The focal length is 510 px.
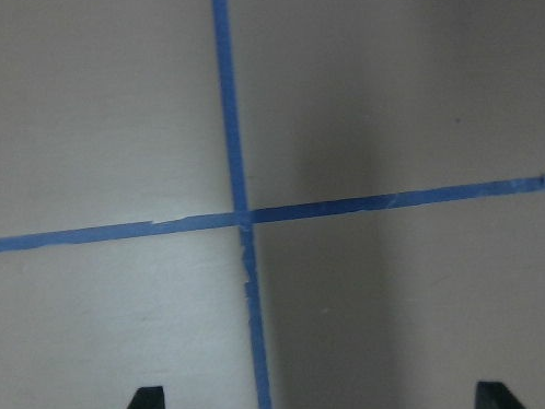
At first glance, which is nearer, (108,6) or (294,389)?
(108,6)

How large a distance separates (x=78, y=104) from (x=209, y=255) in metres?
0.135

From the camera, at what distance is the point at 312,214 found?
0.354 meters

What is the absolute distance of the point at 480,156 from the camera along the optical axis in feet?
1.137

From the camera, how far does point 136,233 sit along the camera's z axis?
35.7 centimetres

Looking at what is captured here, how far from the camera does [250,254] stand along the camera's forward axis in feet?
1.177

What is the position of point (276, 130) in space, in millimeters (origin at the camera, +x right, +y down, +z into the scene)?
(3, -50, 345)

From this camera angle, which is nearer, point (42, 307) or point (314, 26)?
point (314, 26)

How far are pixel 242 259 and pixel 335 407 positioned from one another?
13.3cm

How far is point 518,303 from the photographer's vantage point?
1.192 feet

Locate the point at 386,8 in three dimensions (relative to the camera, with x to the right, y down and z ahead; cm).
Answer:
(7.4, -12.8, 33.1)

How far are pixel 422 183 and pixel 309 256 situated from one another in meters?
0.094

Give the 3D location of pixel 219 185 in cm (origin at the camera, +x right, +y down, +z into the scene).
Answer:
(-3.7, -1.3, 35.1)

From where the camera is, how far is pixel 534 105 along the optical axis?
0.341 meters

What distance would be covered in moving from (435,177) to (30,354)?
318 millimetres

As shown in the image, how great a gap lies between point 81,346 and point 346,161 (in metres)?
0.233

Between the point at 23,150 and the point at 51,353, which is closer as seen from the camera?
the point at 23,150

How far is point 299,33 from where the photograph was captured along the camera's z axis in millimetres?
334

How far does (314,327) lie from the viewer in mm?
368

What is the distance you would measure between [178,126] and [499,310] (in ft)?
0.861

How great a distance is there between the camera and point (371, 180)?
350mm
